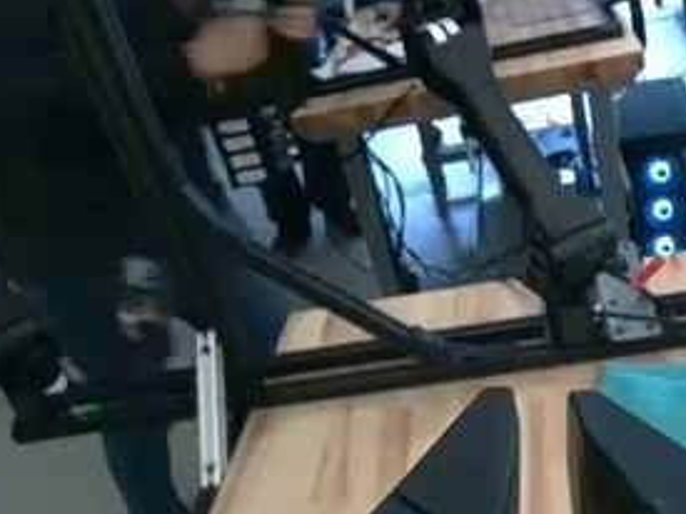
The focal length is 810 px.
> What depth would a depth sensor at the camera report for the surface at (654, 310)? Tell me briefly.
Looks like 80.9 centimeters.
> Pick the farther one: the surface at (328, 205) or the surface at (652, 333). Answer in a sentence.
My answer is the surface at (328, 205).
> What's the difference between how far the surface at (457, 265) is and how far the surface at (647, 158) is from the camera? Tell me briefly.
Looks like 43.8 centimeters.
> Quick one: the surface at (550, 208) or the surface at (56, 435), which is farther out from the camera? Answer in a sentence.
The surface at (56, 435) is the farther one.
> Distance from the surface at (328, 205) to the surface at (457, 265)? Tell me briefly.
Approximately 53.4 centimeters.
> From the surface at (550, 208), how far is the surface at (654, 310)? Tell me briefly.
Close to 17.1 centimeters.
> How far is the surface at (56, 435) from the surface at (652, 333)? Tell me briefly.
Approximately 67.0 centimeters.
